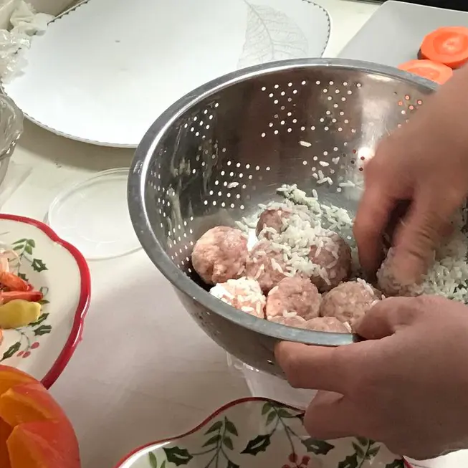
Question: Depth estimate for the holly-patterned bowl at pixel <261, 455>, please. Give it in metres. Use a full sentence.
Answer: Relative to the camera, the holly-patterned bowl at pixel <261, 455> sits at a depth of 0.564 m.

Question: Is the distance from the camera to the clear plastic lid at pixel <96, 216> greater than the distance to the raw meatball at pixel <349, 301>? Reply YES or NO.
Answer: YES

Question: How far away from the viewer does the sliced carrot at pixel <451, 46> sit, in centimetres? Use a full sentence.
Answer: In this image, the depth of the sliced carrot at pixel <451, 46> is roughly 84.6 cm.

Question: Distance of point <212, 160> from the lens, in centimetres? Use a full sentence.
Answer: In camera coordinates, point <212, 160> has a depth of 67.0 cm.

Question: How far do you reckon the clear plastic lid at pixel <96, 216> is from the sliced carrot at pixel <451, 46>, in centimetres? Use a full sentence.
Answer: The straight-line distance between the clear plastic lid at pixel <96, 216> and the sliced carrot at pixel <451, 46> is 33.8 cm.

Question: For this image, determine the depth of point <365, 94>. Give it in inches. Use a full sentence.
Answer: The depth of point <365, 94> is 26.5 in.

